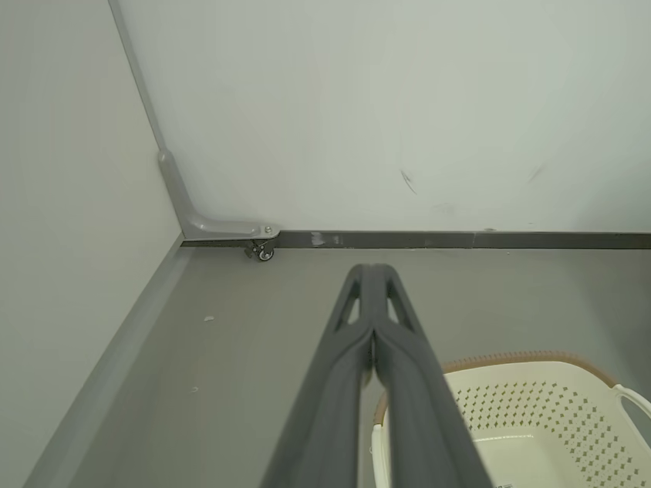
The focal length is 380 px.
Operator: Pixel (165,461) or pixel (229,340): which one is nearer the camera?
Robot: pixel (165,461)
Operator: Pixel (497,281) or pixel (345,234): which one is nearer the camera?
Robot: pixel (497,281)
Operator: Pixel (258,158) or pixel (97,388): which one is nearer the camera?
Robot: pixel (97,388)
Operator: Pixel (345,234) to pixel (243,43), how far in cm? A rough figure will do. Digits only.
Robot: 46
Operator: Work out how far pixel (258,158) is from pixel (497,281). [cm] A rough figure will do. Digits only.
Robot: 60
